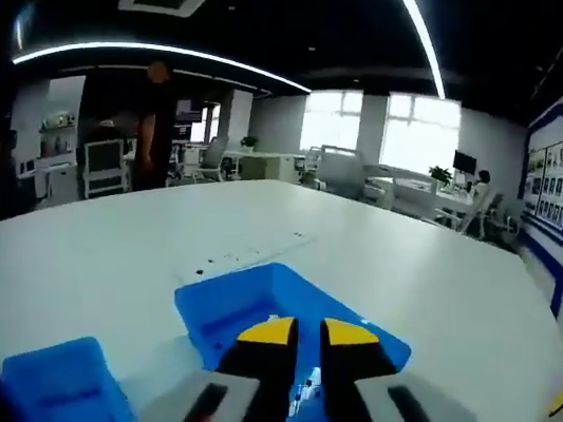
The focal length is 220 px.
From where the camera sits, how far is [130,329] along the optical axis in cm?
16.9

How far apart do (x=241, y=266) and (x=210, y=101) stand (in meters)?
5.658

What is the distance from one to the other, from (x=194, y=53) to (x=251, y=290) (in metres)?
3.958

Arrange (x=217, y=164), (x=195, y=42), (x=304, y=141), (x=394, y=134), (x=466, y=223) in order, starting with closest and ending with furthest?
1. (x=466, y=223)
2. (x=217, y=164)
3. (x=195, y=42)
4. (x=394, y=134)
5. (x=304, y=141)

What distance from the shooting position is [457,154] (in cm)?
301.2

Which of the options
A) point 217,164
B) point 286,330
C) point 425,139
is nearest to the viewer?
point 286,330

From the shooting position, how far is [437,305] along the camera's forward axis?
245mm

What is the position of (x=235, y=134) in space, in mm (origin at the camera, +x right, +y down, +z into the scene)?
(-1204, -1940, 5356)

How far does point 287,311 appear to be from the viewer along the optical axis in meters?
0.224

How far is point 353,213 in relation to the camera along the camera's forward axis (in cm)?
67.9

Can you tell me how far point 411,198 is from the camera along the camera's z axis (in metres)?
1.691

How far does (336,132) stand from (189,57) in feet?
11.563

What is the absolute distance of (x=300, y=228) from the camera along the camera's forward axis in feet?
1.678

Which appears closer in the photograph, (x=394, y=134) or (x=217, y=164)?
(x=217, y=164)

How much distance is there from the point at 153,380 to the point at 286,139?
5451 millimetres

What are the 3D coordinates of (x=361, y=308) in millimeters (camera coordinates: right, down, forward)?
(100, 124, 250)

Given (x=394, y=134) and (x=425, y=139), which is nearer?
(x=425, y=139)

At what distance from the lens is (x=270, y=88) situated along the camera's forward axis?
4.911 m

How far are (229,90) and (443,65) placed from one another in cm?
477.8

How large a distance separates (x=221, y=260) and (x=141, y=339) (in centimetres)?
18.9

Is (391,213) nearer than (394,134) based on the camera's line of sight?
Yes

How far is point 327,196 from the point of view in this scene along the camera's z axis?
0.886 meters

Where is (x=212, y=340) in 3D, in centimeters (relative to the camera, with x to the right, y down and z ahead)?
(-6.9, 12.3, 18.2)
